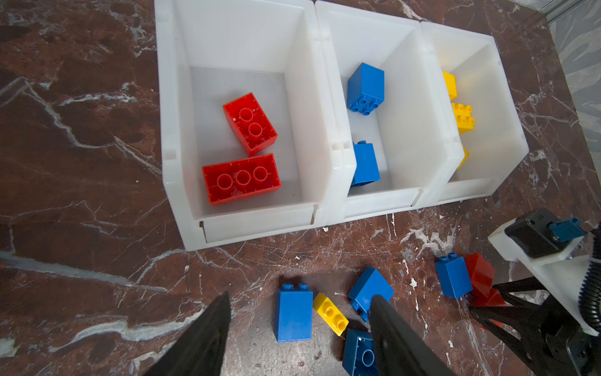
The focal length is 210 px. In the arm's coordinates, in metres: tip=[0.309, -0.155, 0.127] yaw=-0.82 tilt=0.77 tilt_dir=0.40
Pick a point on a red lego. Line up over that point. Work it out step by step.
Red lego: at (249, 123)
Where the gripper would land: (260, 273)
Error right in the picture ≈ -0.019 m
Error up in the picture ≈ 0.132 m
Picture right, in the arm's axes = (cos(yaw), sin(yaw)) = (cos(-0.82), sin(-0.82)) = (0.682, -0.731)
Picture up, in the arm's axes = (-sin(yaw), cos(yaw)) = (0.731, 0.682)
Move = error right × picture right + error up × picture up = -0.019 × (0.682, -0.731) + 0.132 × (0.731, 0.682) = (0.084, 0.104) m
New position = tip + move = (0.309, -0.155) + (0.084, 0.104) = (0.393, -0.051) m
Distance to move = √(0.084² + 0.104²) = 0.134 m
Lined up before moving (within 0.02 m)? 0.134 ≥ 0.02, so no
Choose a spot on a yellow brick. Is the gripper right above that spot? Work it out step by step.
Yellow brick: at (330, 314)
Where the gripper would land: (260, 273)
Error right in the picture ≈ 0.062 m
Error up in the picture ≈ -0.033 m
Picture right, in the arm's axes = (cos(yaw), sin(yaw)) = (cos(-0.82), sin(-0.82)) = (0.682, -0.731)
Picture up, in the arm's axes = (-sin(yaw), cos(yaw)) = (0.731, 0.682)
Move = error right × picture right + error up × picture up = 0.062 × (0.682, -0.731) + (-0.033) × (0.731, 0.682) = (0.018, -0.068) m
New position = tip + move = (0.309, -0.155) + (0.018, -0.068) = (0.327, -0.223) m
Distance to move = √(0.018² + (-0.068)²) = 0.070 m
Lined up (within 0.02 m)? 0.070 ≥ 0.02, so no
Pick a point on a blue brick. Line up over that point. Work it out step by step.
Blue brick: at (454, 276)
Where the gripper would land: (260, 273)
Error right in the picture ≈ 0.228 m
Error up in the picture ≈ -0.012 m
Picture right, in the arm's axes = (cos(yaw), sin(yaw)) = (cos(-0.82), sin(-0.82)) = (0.682, -0.731)
Picture up, in the arm's axes = (-sin(yaw), cos(yaw)) = (0.731, 0.682)
Move = error right × picture right + error up × picture up = 0.228 × (0.682, -0.731) + (-0.012) × (0.731, 0.682) = (0.147, -0.175) m
New position = tip + move = (0.309, -0.155) + (0.147, -0.175) = (0.456, -0.330) m
Distance to move = √(0.147² + (-0.175)²) = 0.229 m
Lined up before moving (within 0.02 m)? 0.229 ≥ 0.02, so no
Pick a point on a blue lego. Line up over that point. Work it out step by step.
Blue lego: at (366, 81)
Where the gripper would land: (260, 273)
Error right in the picture ≈ 0.107 m
Error up in the picture ≈ 0.194 m
Picture right, in the arm's axes = (cos(yaw), sin(yaw)) = (cos(-0.82), sin(-0.82)) = (0.682, -0.731)
Picture up, in the arm's axes = (-sin(yaw), cos(yaw)) = (0.731, 0.682)
Move = error right × picture right + error up × picture up = 0.107 × (0.682, -0.731) + 0.194 × (0.731, 0.682) = (0.215, 0.054) m
New position = tip + move = (0.309, -0.155) + (0.215, 0.054) = (0.524, -0.101) m
Distance to move = √(0.215² + 0.054²) = 0.222 m
Lined up before moving (within 0.02 m)? 0.222 ≥ 0.02, so no
